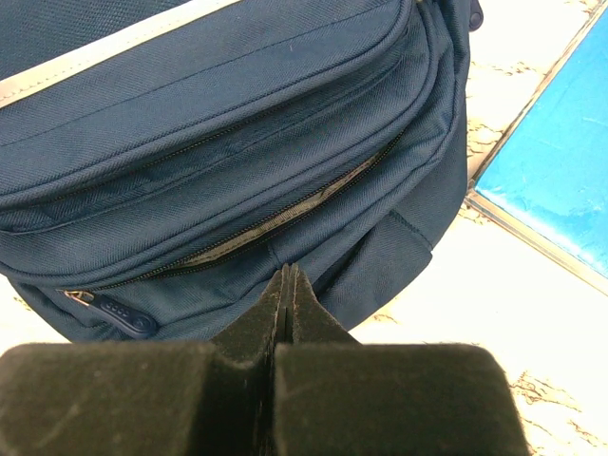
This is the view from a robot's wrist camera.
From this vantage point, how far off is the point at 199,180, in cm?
15.8 centimeters
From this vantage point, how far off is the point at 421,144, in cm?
17.1 centimeters
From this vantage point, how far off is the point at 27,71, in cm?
15.7 centimeters
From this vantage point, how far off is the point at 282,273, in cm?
14.3 centimeters
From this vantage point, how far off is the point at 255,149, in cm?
15.8 centimeters
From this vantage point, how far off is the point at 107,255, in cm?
15.5 centimeters
